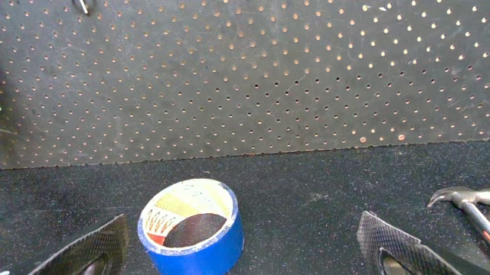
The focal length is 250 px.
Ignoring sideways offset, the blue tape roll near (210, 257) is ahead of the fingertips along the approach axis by 6.1 centimeters.
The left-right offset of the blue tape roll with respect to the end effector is 2.9 centimeters left.
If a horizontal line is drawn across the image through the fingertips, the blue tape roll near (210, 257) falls below it.
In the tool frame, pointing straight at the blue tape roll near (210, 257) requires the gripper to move down.
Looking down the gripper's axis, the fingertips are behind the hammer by 12.5 centimeters.
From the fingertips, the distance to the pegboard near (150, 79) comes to 28.2 centimeters.
